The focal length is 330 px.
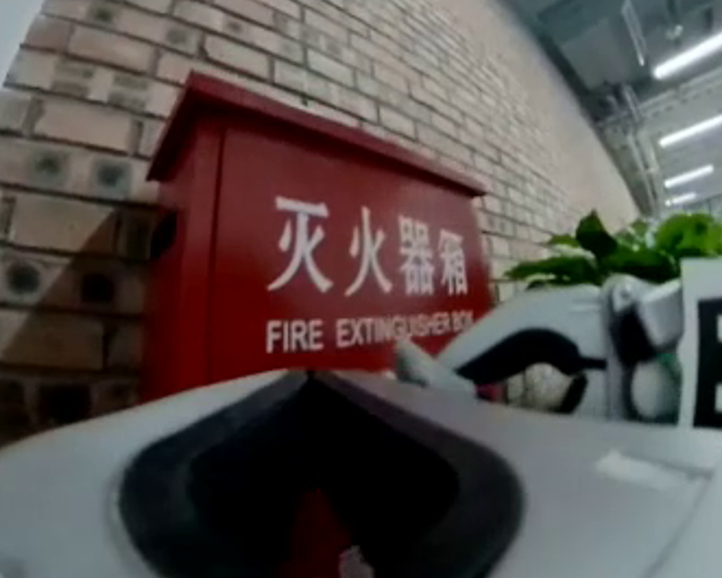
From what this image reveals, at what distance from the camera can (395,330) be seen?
266mm

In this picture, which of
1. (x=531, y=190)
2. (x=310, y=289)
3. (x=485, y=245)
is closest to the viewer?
(x=310, y=289)

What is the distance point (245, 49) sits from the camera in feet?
1.308

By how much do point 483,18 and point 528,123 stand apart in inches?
23.37

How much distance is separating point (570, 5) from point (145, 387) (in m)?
3.625

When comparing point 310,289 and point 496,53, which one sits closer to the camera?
point 310,289

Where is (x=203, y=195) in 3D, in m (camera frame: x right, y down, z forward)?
(-0.090, -0.052, 0.169)

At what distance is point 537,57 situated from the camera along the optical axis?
193.8 centimetres

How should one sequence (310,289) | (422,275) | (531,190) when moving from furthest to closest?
1. (531,190)
2. (422,275)
3. (310,289)

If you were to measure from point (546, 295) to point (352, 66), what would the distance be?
1.938ft

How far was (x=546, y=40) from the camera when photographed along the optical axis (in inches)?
90.19

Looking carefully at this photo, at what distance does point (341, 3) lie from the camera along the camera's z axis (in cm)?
56.6

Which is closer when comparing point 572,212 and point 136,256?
point 136,256

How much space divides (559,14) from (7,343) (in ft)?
12.156

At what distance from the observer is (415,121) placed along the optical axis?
2.227 ft

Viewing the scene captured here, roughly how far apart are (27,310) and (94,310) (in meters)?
0.068

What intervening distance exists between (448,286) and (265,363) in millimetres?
198

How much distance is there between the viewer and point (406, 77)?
0.685 metres

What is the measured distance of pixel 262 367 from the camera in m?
0.188

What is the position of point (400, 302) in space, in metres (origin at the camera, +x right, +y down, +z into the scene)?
(0.032, 0.011, 0.273)

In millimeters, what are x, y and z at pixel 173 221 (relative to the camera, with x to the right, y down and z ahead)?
(-131, -44, 203)

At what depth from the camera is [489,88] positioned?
3.436 feet

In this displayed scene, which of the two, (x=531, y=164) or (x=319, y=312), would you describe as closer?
(x=319, y=312)
